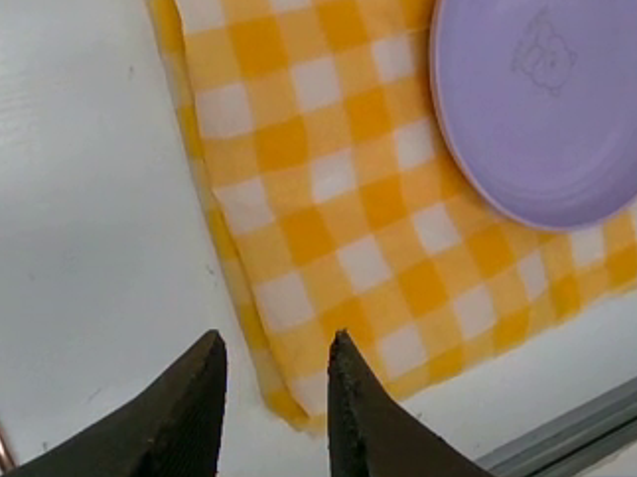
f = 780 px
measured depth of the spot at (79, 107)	346 millimeters
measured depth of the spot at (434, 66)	399 millimeters
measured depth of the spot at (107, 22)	346 millimeters
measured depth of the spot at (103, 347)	364 millimeters
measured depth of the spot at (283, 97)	371 millimeters
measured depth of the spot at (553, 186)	467 millimeters
